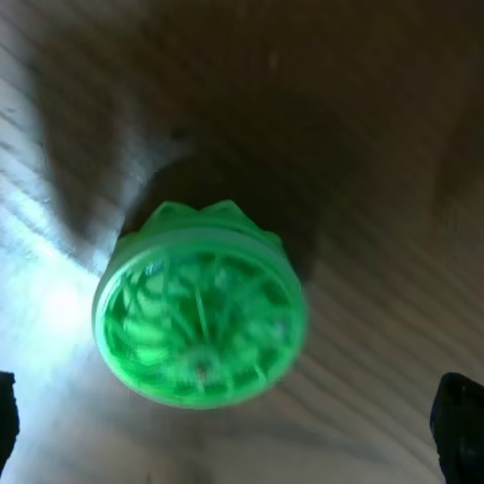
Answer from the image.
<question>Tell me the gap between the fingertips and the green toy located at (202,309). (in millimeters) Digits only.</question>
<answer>19</answer>
